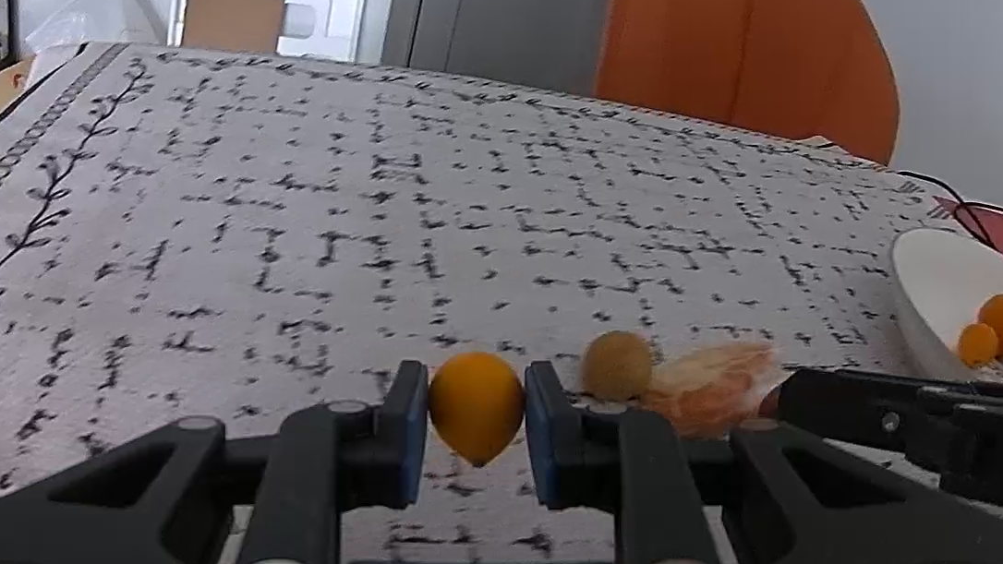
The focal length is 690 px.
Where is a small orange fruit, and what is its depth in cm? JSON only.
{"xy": [476, 404], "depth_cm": 13.0}
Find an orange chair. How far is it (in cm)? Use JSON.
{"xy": [746, 33], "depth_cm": 79.7}
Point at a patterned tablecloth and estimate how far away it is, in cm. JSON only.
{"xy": [321, 236], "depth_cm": 28.1}
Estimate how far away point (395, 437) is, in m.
0.10
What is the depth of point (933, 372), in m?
0.26
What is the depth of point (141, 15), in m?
1.41
